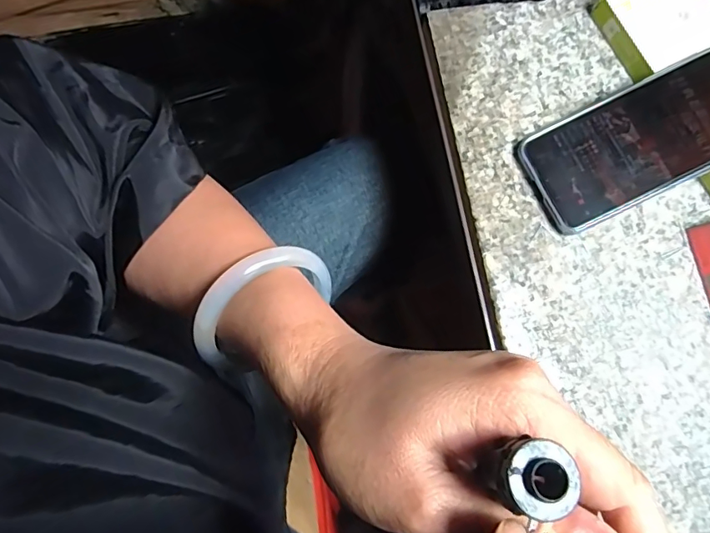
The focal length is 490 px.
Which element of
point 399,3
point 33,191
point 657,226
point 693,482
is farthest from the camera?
point 399,3

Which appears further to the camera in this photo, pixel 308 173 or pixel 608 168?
pixel 308 173

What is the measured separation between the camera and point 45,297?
198 millimetres

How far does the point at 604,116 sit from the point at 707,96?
6.8 centimetres

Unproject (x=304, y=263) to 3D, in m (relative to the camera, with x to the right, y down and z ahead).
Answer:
(-0.023, -0.002, 0.232)

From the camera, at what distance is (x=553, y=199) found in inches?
13.21

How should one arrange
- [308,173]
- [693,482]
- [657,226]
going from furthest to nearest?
[308,173] > [657,226] > [693,482]

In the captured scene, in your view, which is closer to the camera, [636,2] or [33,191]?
[33,191]

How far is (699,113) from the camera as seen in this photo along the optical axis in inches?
12.95

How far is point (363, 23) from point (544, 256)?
1.775 ft

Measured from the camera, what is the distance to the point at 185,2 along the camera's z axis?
114.8cm

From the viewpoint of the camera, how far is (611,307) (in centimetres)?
33.2

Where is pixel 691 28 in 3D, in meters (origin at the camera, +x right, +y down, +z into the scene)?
(0.244, -0.173, 0.351)

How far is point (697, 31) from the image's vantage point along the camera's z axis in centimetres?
35.0

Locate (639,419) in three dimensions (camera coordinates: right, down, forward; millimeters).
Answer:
(187, 100, 317)

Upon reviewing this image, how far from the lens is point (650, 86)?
33.5 cm

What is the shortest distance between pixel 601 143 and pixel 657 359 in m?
0.152

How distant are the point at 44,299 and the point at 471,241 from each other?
25.3cm

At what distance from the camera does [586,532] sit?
131 mm

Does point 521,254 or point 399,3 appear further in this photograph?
point 399,3

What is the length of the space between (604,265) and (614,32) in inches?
6.91

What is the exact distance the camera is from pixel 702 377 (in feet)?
1.065

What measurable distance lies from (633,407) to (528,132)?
20.3 centimetres
